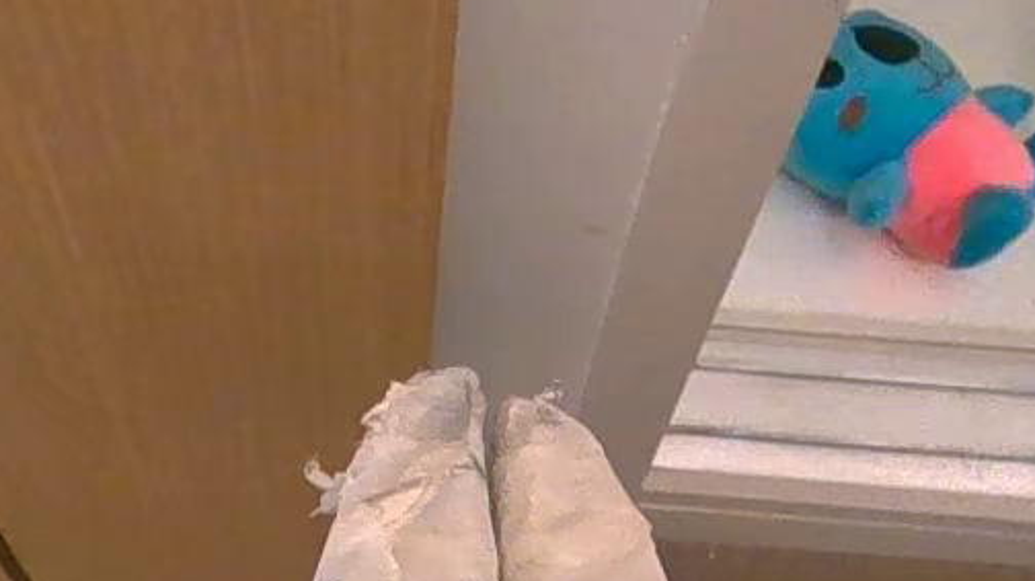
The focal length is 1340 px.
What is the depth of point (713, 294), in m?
0.523
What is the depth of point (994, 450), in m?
0.698
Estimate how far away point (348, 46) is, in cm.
24.8
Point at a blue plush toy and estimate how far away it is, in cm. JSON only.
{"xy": [906, 144], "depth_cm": 68.4}
